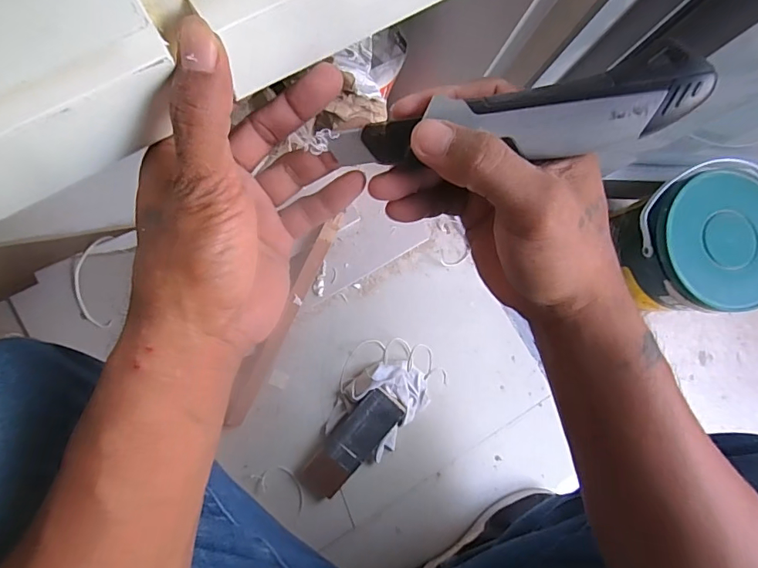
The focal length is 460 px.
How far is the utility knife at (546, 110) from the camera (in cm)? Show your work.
Edge pixels: (338, 164), (717, 73)
Physical size across the line of sight: about 18.3 cm
Apparent size = sqrt((717 - 338)^2 + (164 - 73)^2) = 390 px
Distance from the camera = focal length * physical size / apparent size = 460 * 18.3 / 390 = 21.6 cm
